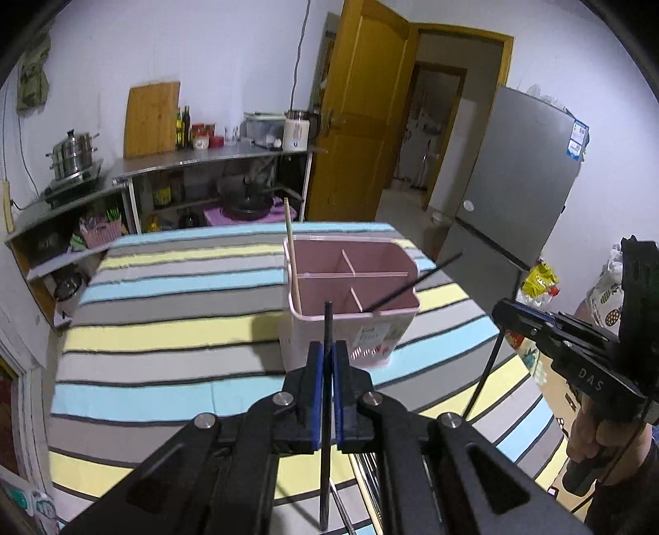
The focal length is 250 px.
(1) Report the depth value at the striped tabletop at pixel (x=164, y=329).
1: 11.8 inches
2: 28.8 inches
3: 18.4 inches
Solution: 1
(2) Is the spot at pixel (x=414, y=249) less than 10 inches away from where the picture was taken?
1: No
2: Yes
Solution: 1
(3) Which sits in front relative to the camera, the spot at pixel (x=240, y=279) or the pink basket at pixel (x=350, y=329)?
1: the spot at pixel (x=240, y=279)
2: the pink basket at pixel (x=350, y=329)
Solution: 2
